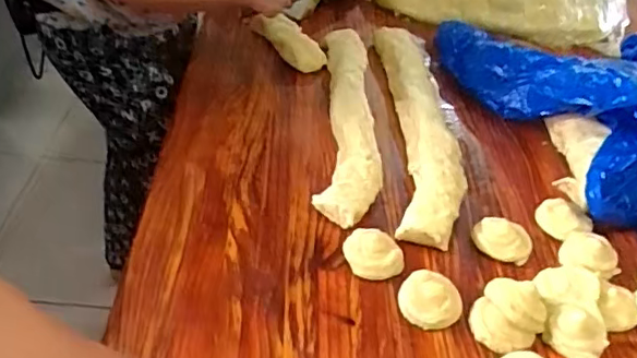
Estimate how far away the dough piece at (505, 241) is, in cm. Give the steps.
Opposite edges: (473, 227), (531, 252)
Real span ~ 9.4 cm
Apparent span = sqrt((531 - 473)**2 + (252 - 227)**2) = 63 px
Focal length ~ 640 px
Distance = focal length * real span / apparent span = 640 * 9.4 / 63 = 95.5 cm
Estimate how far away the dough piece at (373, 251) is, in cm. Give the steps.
Opposite edges: (343, 254), (403, 254)
Real span ~ 8.2 cm
Apparent span = 403 - 343 = 60 px
Distance = focal length * real span / apparent span = 640 * 8.2 / 60 = 87.5 cm
